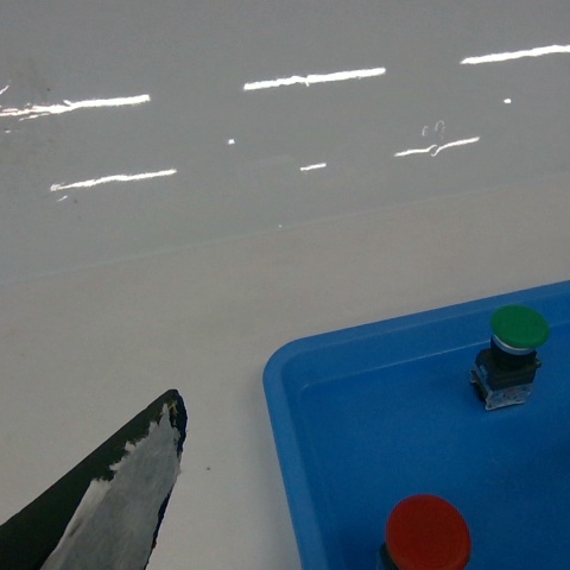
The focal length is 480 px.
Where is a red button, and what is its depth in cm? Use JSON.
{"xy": [426, 531], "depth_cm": 21.3}
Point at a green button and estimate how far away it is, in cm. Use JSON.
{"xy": [519, 325], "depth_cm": 31.2}
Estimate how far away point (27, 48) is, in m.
0.439
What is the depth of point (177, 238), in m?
0.527
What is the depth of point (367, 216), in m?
0.568
